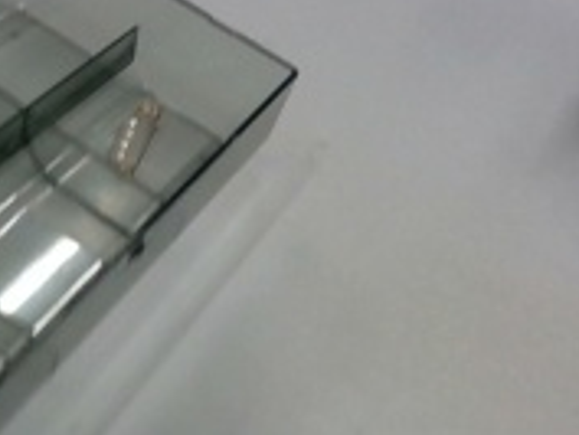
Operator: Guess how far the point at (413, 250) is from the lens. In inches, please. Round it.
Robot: 11 in
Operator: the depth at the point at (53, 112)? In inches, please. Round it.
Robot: 9 in
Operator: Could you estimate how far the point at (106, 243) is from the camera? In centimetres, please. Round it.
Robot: 22 cm
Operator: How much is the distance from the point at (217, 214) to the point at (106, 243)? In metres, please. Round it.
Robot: 0.04 m
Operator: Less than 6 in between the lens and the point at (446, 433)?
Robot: No
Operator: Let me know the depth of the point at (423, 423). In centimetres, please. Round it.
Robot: 23 cm
